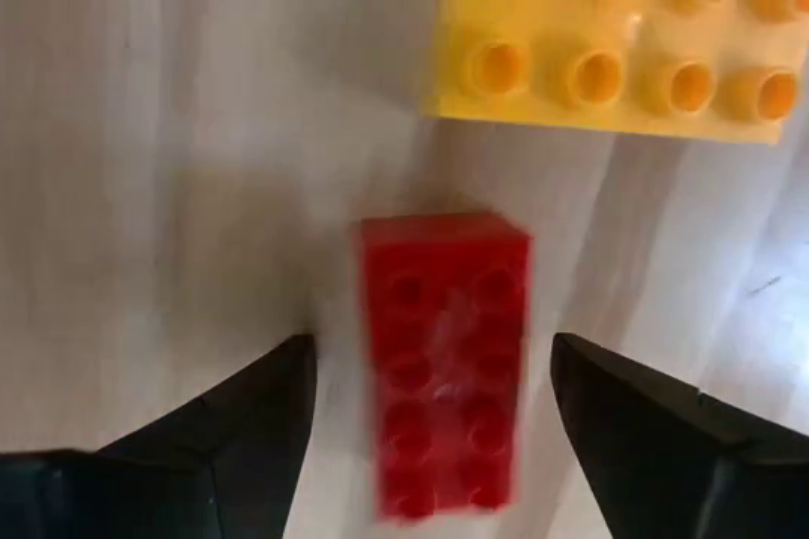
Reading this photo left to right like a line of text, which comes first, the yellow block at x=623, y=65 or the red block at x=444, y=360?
The red block.
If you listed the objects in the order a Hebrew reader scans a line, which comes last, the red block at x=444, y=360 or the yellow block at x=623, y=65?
The red block.
